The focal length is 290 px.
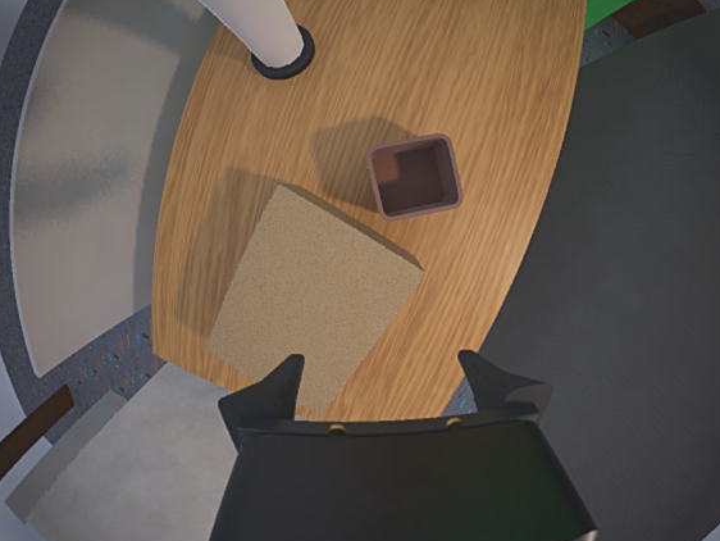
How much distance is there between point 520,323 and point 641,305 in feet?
1.404

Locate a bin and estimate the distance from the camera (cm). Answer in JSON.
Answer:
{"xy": [414, 177], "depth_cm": 36.6}

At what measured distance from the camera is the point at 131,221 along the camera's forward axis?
480 mm

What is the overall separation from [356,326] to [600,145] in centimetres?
83.9

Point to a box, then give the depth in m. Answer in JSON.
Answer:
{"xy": [311, 294], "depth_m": 0.322}

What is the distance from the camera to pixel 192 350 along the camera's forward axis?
457mm

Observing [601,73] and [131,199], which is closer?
[131,199]

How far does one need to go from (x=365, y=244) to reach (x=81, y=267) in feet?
1.707

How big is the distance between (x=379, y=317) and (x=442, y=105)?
0.952 feet

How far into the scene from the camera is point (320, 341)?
337 millimetres

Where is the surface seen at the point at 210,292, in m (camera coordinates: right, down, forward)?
(-0.239, 0.034, 0.425)

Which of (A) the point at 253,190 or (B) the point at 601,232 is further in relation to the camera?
(B) the point at 601,232

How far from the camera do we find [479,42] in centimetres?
30.9

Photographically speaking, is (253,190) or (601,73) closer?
(253,190)

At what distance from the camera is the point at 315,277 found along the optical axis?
317mm

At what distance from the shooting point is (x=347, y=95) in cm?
34.3

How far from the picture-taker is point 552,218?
0.765m

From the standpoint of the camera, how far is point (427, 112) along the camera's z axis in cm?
34.4

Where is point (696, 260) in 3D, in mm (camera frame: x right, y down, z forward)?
(575, -27, 256)
